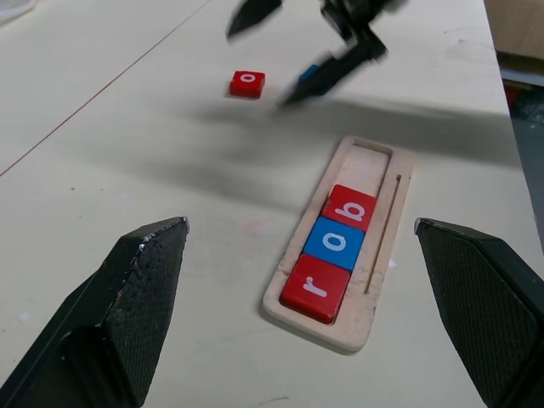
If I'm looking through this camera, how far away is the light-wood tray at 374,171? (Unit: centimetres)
26.8cm
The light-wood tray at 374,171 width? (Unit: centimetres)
6.2cm
